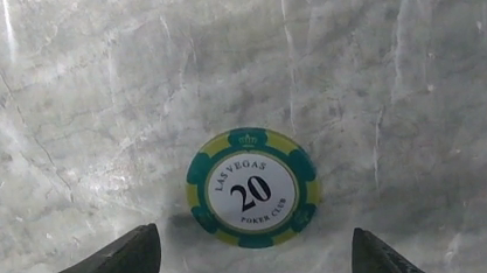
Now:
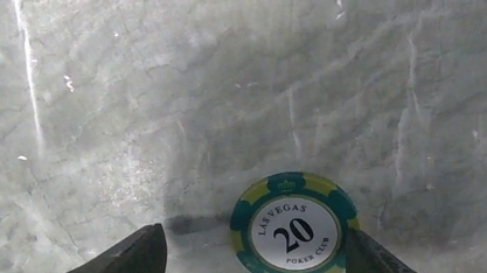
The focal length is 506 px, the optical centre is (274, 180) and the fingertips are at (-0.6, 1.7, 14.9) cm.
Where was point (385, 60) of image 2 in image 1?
out of view
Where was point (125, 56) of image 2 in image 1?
out of view
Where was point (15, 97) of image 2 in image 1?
out of view
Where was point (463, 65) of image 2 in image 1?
out of view
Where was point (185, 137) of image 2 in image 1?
[169, 35]
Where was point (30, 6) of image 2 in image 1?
out of view
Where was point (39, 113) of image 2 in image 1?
[10, 11]
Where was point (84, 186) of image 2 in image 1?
[61, 95]
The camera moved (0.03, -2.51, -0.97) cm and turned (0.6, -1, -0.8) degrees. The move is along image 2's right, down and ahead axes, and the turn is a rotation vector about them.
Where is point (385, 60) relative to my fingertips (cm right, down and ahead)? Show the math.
Same point in image 1: out of view, so can't triangulate
Depth ≈ 13.1 cm
Right of the camera = (x - centre x) · depth / focal length = (385 - 274) · 13.1 / 506 = 2.9 cm
Down from the camera = (y - centre y) · depth / focal length = (60 - 180) · 13.1 / 506 = -3.1 cm
Offset = (right, down, depth) - fingertips = (2.9, -3.1, 13.1) - (-0.6, 1.7, 14.9) = (3.5, -4.8, -1.8) cm
If I closed now, would that point be between the fingertips? no
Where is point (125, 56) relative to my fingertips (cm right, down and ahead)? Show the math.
Same point in image 1: out of view, so can't triangulate
Depth ≈ 13.4 cm
Right of the camera = (x - centre x) · depth / focal length = (125 - 274) · 13.4 / 506 = -3.9 cm
Down from the camera = (y - centre y) · depth / focal length = (56 - 180) · 13.4 / 506 = -3.3 cm
Offset = (right, down, depth) - fingertips = (-3.9, -3.3, 13.4) - (-0.6, 1.7, 14.9) = (-3.3, -5.0, -1.5) cm
If I closed now, would that point be between the fingertips? no
